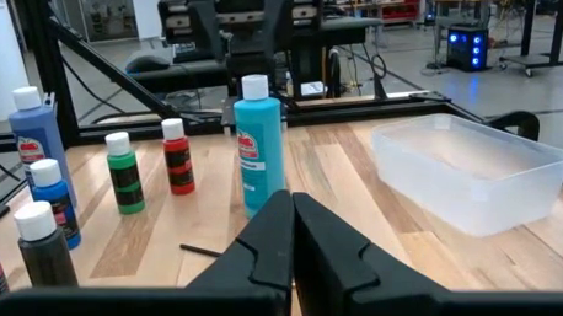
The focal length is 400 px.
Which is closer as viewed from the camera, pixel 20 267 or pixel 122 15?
pixel 20 267

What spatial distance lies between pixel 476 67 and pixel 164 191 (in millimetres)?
4886

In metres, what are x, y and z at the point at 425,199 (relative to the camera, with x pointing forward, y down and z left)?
(0.456, 0.046, -0.160)

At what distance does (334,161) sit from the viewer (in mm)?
604

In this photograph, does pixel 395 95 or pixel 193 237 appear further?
pixel 395 95

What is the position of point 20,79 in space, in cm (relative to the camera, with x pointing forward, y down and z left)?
(359.4, -75.2, 250.7)

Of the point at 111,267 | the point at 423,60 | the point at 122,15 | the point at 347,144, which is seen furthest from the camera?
the point at 423,60

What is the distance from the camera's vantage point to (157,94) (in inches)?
43.20

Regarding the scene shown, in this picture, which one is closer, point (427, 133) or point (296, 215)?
point (296, 215)

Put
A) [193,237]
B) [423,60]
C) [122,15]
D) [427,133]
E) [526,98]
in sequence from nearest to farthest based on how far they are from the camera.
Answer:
[193,237] → [427,133] → [526,98] → [122,15] → [423,60]

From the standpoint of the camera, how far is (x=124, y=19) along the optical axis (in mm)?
4259

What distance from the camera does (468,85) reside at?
13.715ft

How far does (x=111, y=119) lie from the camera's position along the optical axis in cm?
85.4

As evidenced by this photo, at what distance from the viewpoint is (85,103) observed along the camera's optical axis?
2.766ft

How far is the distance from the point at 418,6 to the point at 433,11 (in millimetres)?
188

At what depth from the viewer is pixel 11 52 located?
351.9cm

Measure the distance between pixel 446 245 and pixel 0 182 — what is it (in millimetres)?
3033

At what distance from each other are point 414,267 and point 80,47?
0.64 meters

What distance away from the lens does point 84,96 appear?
0.84m

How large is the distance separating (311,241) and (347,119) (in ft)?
2.35

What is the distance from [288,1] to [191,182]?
26.7 centimetres

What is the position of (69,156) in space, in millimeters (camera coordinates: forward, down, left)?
(694, -2, 385)

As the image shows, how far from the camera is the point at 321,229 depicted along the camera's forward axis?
0.266 ft
